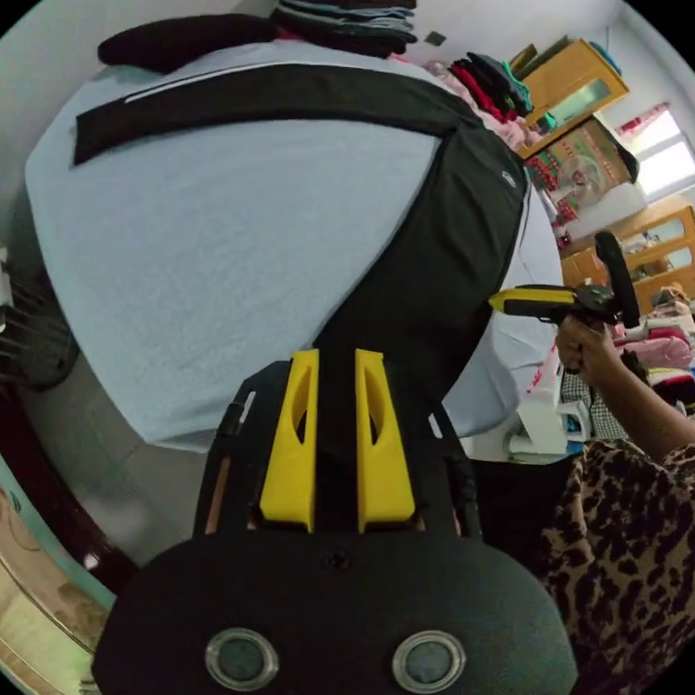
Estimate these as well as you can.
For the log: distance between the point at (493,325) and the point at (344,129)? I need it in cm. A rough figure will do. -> 46 cm.
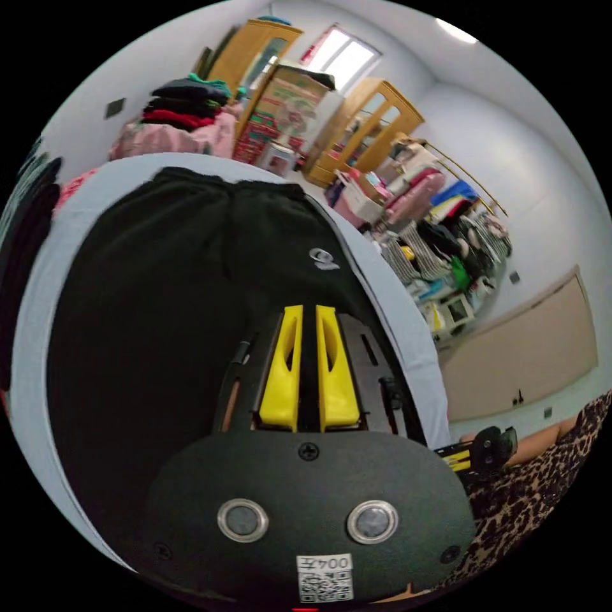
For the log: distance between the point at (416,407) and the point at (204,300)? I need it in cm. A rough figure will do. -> 51 cm.
